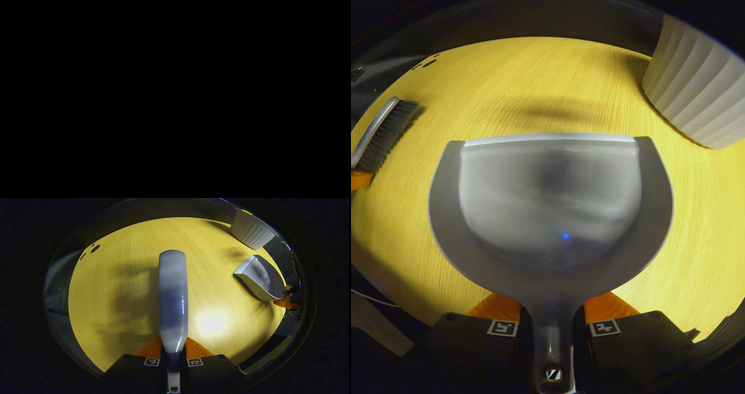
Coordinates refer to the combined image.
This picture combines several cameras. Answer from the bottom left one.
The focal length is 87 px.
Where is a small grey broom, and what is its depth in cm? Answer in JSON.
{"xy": [173, 298], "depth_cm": 10.2}
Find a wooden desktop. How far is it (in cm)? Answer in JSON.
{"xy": [123, 279], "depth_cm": 15.0}
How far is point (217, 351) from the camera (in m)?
0.128
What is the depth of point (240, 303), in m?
0.151
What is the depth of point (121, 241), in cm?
17.0
